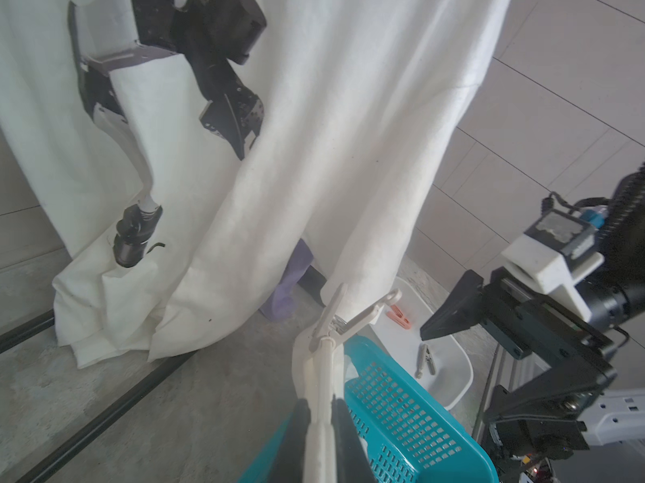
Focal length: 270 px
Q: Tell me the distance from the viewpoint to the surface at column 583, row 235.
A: 0.178m
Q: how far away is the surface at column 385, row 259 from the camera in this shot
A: 0.223m
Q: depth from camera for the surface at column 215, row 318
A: 0.350m
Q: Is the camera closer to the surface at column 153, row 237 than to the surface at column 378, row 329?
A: yes
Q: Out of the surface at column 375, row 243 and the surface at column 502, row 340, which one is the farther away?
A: the surface at column 502, row 340
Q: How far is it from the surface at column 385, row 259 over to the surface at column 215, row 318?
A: 0.244m
